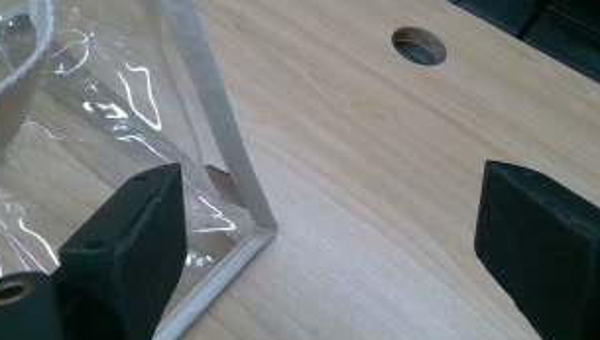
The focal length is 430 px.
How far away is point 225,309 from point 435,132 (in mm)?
194

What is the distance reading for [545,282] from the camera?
0.254ft

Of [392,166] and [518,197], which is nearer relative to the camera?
[518,197]

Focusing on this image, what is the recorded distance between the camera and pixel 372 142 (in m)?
0.299

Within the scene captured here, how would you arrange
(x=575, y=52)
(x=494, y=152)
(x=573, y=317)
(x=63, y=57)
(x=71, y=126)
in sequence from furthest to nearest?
(x=575, y=52) → (x=494, y=152) → (x=63, y=57) → (x=71, y=126) → (x=573, y=317)

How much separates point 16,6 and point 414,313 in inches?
13.12

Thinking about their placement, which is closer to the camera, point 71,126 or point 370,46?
point 71,126

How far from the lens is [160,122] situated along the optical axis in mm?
275

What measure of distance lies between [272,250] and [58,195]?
124 millimetres

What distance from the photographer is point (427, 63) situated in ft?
1.206

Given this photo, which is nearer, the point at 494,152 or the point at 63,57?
the point at 63,57

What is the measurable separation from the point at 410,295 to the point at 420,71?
187 millimetres

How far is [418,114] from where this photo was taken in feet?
1.052

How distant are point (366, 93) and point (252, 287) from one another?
0.171 metres

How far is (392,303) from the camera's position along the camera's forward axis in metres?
0.240

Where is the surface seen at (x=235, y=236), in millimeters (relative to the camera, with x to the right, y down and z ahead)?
(-37, 38, 243)

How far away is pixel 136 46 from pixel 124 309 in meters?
0.282

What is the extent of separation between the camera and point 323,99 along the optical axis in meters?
0.312

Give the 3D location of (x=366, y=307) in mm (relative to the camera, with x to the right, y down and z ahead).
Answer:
(37, 75, 236)

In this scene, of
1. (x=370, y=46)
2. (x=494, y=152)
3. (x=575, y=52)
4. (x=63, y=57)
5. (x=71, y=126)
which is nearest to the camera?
(x=71, y=126)

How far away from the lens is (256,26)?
34.3cm

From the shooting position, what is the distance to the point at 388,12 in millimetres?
384

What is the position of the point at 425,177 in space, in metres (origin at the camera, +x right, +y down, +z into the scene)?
(0.085, 0.005, 0.290)
